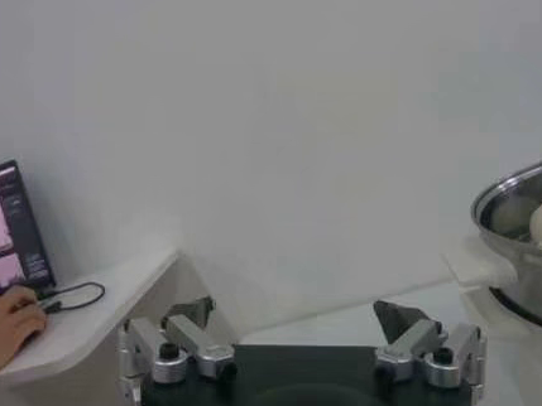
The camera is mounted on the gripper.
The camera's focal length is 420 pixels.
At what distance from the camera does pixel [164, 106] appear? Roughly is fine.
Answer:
73 centimeters.
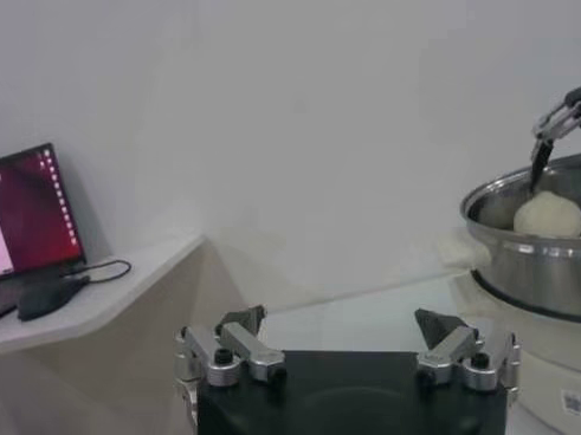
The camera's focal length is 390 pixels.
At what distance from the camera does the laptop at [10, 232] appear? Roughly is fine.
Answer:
85 centimeters.
